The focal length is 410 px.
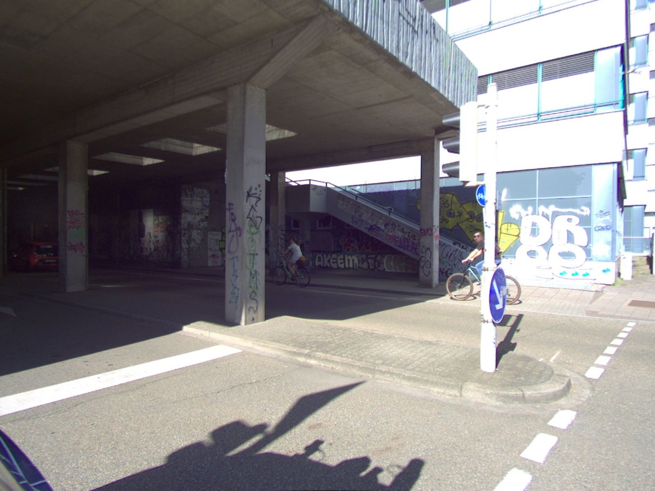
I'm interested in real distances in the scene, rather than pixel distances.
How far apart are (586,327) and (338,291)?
754cm

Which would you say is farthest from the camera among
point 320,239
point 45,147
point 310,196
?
point 320,239

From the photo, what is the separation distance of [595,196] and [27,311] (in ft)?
54.7

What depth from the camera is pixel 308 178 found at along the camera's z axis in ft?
69.4

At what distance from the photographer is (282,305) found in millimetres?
10052

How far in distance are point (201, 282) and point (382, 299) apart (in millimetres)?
8194

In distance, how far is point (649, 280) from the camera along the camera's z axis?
49.9 feet

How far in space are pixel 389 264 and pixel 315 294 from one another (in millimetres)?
6608

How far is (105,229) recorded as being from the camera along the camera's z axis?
27516 mm

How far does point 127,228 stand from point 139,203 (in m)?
1.96

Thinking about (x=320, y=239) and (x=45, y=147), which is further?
(x=320, y=239)

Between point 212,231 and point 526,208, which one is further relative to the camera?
point 212,231

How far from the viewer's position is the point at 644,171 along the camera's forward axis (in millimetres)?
27858

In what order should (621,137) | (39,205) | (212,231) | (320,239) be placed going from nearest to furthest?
(621,137) < (320,239) < (212,231) < (39,205)

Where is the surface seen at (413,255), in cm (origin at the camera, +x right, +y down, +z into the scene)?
(330, 37, 1571)

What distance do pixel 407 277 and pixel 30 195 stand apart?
28.7 m

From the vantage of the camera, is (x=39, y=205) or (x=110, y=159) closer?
(x=110, y=159)

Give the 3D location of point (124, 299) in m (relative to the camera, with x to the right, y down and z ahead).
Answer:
(-5.01, 1.30, 10.10)

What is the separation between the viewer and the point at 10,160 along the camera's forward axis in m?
13.7

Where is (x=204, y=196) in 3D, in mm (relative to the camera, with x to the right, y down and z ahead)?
(-6930, -2688, 22978)

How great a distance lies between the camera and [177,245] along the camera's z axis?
22.0 m

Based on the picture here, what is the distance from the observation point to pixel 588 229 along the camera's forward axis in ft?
44.7

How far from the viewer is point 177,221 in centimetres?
2204
